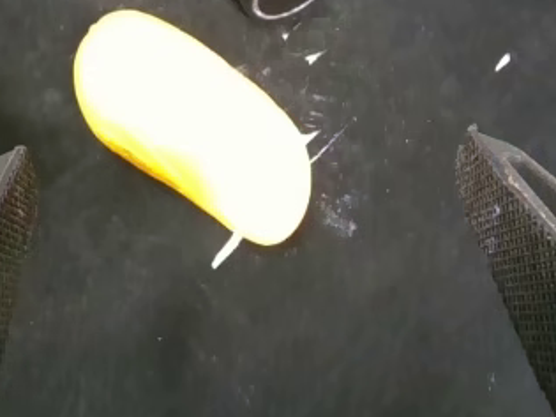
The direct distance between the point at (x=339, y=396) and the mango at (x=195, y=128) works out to 141mm.
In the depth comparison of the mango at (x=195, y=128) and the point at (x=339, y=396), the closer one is the mango at (x=195, y=128).
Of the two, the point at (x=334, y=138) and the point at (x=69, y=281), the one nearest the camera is the point at (x=69, y=281).
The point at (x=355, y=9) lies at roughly 325mm from the camera.
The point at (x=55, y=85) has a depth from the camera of 247mm.
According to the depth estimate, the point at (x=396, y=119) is 319mm from the camera.
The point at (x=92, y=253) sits 240mm from the camera.
